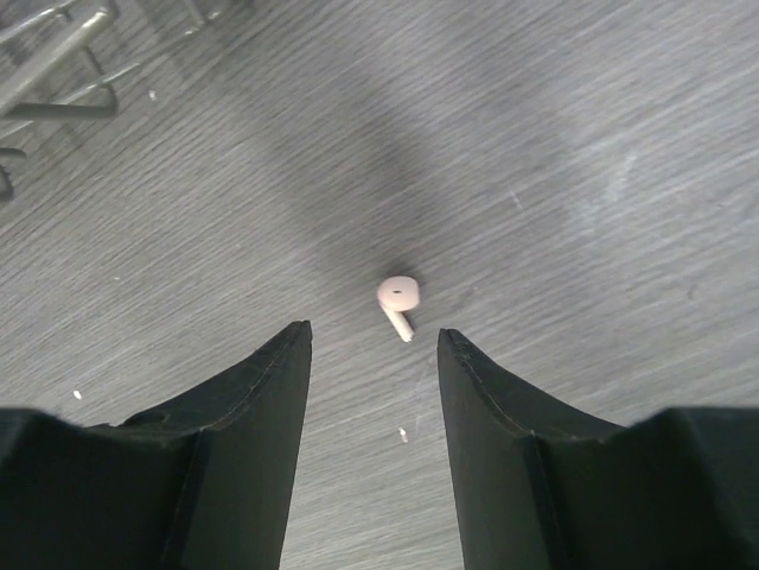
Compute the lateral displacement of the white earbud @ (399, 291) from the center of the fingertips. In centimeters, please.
Right 1.0 centimeters.
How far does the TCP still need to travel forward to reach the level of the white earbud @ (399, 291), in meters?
0.042 meters.
